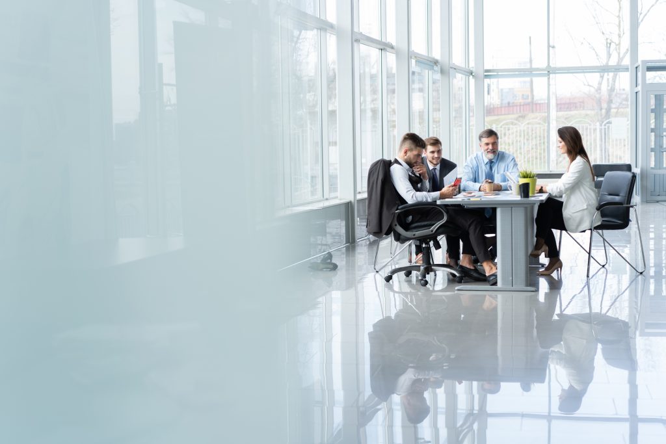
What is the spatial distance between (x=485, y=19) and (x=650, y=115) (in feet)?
13.6

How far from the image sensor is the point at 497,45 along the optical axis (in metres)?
16.2

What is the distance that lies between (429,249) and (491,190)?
0.72 meters

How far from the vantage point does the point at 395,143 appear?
1063 cm

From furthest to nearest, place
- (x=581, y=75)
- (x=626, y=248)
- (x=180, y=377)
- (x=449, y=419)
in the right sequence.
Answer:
(x=581, y=75)
(x=626, y=248)
(x=449, y=419)
(x=180, y=377)

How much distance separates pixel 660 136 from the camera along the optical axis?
46.4ft

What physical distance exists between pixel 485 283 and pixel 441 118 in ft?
25.5

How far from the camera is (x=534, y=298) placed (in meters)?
5.33

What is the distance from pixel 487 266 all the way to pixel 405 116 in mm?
4800

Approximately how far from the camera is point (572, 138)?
19.7 ft

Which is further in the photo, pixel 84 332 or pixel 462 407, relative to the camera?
pixel 462 407

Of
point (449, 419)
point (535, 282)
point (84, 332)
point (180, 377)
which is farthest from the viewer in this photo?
point (535, 282)

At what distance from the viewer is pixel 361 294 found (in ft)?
18.4

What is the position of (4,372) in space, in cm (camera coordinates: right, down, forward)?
(-70, 32, 158)

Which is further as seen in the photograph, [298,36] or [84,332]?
[298,36]

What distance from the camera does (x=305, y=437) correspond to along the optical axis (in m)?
2.72

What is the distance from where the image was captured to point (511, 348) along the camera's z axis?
3943mm

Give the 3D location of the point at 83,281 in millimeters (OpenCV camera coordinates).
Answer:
(-565, 135, 1678)

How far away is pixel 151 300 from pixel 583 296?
4169mm

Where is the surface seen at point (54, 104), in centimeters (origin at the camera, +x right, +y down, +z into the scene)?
(-61, -26, 162)

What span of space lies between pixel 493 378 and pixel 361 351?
79cm

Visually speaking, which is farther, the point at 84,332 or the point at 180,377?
the point at 180,377

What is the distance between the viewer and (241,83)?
1.71 m
